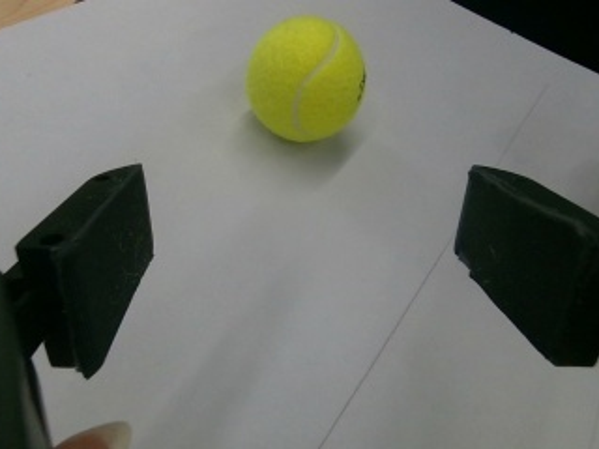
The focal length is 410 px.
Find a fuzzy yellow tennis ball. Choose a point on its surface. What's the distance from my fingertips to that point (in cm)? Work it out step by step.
Where the fingertips would meet: at (296, 207), depth ~ 10.8 cm
Fuzzy yellow tennis ball: at (307, 73), depth ~ 19.8 cm
Ahead = object depth - fingertip depth = 19.8 - 10.8 = 9.0 cm
Right of the fingertips ~ 0.9 cm
Down from the fingertips ~ -6.9 cm
Straight-line distance = sqrt(ahead**2 + right**2 + down**2) = sqrt(9.0**2 + 0.9**2 + (-6.9)**2) = 11.4 cm
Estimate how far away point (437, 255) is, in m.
0.217
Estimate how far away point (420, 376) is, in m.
0.177
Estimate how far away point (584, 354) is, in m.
0.075
